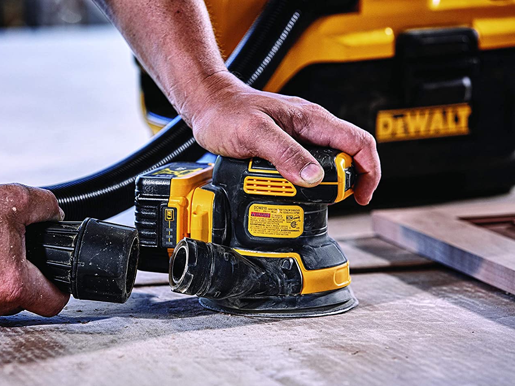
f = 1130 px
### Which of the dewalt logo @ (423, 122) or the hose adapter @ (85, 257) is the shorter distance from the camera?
the hose adapter

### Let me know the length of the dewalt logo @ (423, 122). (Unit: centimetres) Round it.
11 cm

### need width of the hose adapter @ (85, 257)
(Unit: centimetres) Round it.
7 cm

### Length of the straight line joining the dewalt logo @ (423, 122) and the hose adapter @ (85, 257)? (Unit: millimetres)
564 mm

